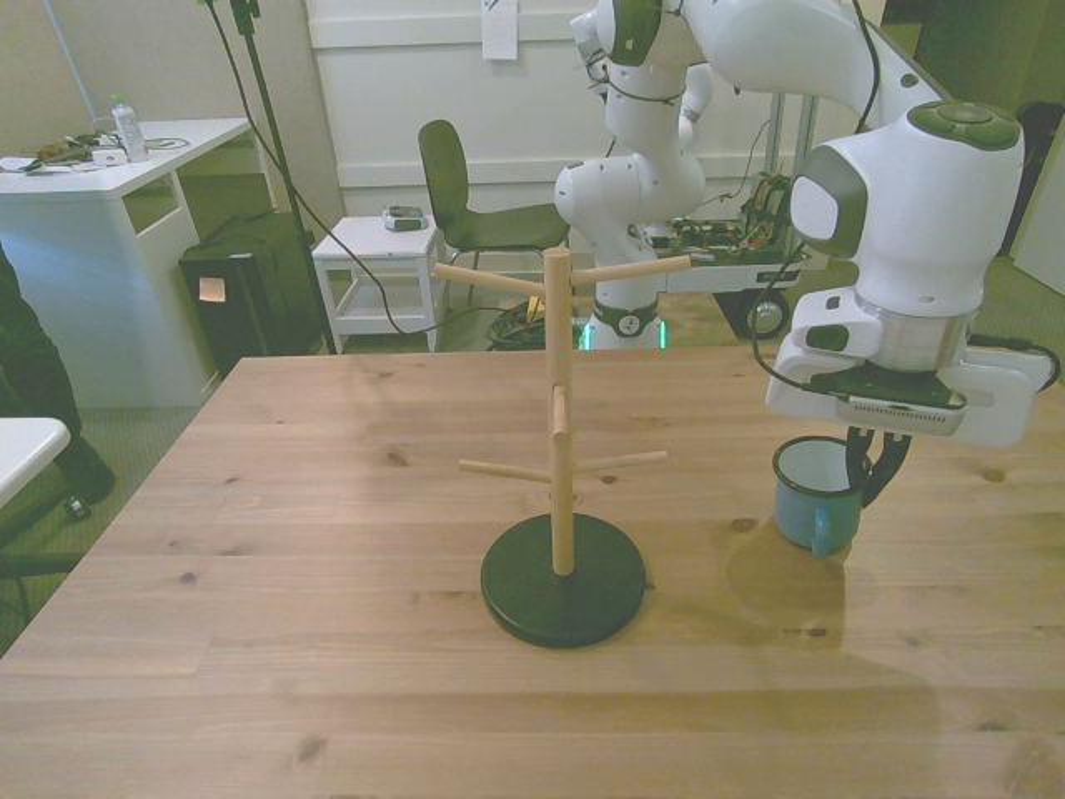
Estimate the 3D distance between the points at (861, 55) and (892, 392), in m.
0.316
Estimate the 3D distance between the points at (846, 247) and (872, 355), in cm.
8.6
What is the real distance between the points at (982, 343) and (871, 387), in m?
0.083
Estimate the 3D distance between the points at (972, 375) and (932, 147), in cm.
18.4
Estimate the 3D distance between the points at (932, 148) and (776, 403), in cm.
23.5
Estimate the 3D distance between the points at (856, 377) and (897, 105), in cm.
25.4
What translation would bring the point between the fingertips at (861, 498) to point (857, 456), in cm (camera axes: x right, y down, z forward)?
-2.1, -4.3, -3.5
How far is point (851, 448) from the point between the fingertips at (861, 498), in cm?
6.8
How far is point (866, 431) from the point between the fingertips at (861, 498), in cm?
8.7
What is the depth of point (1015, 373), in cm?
48.6
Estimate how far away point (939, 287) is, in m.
0.455
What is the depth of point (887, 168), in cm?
45.2
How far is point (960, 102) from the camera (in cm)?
44.1
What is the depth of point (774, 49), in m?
0.605
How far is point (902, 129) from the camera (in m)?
0.439
